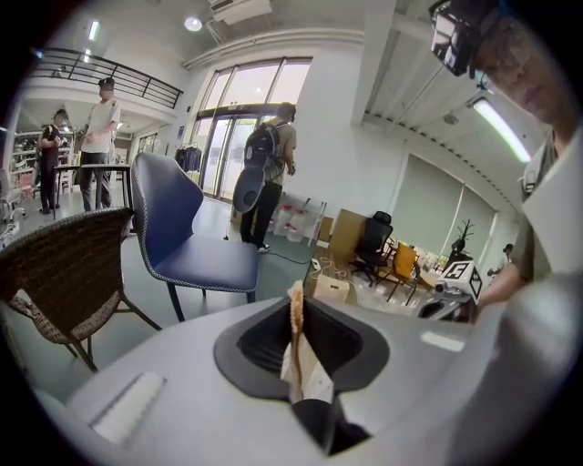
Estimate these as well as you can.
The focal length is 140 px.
**Question:** Estimate the extra distance from the camera to the point at (399, 149) compared with the blue chair at pixel (182, 237).
**Answer:** Roughly 148 cm.

**Question:** What depth does the camera see the point at (374, 260) at?
**Answer:** It's roughly 204 cm from the lens.

**Question:** What's the range from the camera to the point at (274, 108)?
**Answer:** Its depth is about 255 cm.

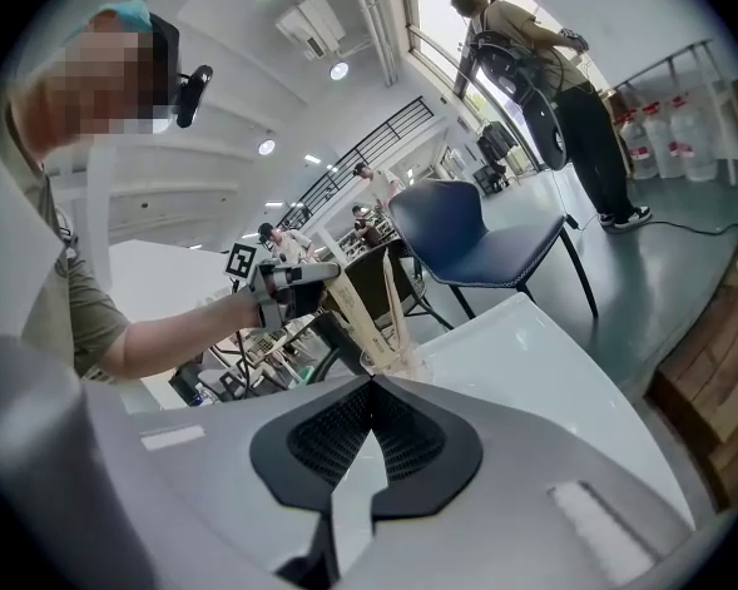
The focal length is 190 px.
**Question:** Estimate the extra distance from the camera to the point at (335, 170) compared with the cup at pixel (412, 368).
**Answer:** Roughly 532 cm.

**Question:** What depth does the camera see the point at (465, 341) at?
**Answer:** It's roughly 29 cm from the lens.

**Question:** What's the range from the camera to the point at (491, 342)?
**Answer:** Its depth is about 25 cm.

